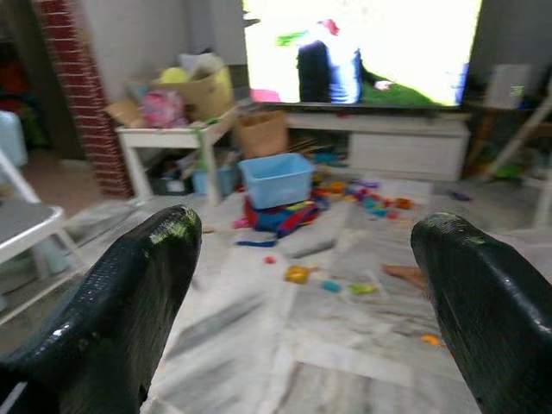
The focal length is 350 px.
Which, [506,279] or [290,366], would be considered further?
[290,366]

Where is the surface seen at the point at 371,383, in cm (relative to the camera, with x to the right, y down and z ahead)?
(25.6, 48.0, 92.1)

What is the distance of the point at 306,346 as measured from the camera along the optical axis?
1031 mm

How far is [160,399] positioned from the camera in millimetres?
919

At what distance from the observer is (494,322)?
0.219 ft

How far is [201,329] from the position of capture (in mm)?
1108

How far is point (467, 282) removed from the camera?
0.246 feet

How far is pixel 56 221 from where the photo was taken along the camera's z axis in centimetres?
97.6

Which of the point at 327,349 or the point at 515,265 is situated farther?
the point at 327,349

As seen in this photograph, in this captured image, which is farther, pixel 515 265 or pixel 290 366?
pixel 290 366

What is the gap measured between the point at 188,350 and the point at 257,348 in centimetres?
20.7

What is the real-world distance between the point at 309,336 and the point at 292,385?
16.0 cm

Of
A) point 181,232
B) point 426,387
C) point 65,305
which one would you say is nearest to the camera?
point 65,305

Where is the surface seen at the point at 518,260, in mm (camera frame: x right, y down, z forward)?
(49, 12, 70)

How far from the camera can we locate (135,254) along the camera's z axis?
0.069m

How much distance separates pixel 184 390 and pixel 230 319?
0.835 ft

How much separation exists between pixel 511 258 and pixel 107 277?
7.8cm

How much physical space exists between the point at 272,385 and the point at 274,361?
7.2 centimetres

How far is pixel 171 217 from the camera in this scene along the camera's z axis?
0.283 ft

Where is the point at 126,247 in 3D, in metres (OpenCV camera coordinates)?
(-0.030, 0.009, 0.070)

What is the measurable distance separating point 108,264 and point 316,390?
98.9 cm

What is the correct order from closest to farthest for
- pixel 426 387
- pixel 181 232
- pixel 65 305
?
pixel 65 305, pixel 181 232, pixel 426 387

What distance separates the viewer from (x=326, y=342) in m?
1.036
